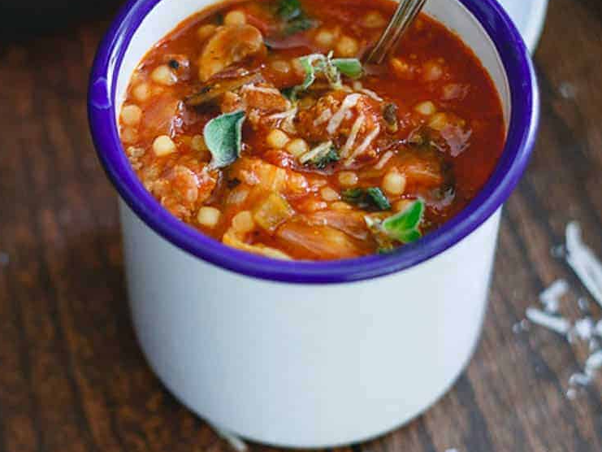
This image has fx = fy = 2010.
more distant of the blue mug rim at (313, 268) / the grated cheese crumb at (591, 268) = grated cheese crumb
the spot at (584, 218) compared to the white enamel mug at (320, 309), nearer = white enamel mug at (320, 309)
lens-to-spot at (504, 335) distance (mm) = 440
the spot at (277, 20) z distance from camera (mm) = 414
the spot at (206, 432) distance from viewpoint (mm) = 429
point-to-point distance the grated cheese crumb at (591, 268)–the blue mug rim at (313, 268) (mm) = 106
